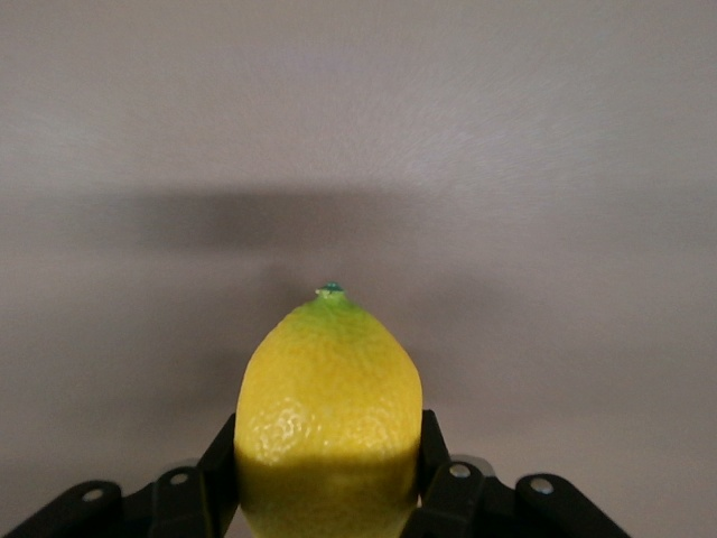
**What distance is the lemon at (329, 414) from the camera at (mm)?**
107 mm

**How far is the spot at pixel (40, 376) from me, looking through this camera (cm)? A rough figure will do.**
21 cm

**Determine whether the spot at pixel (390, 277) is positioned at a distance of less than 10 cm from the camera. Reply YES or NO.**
NO

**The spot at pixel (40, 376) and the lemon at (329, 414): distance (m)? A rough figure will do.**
0.18 m

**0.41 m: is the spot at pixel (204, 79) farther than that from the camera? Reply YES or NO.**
NO

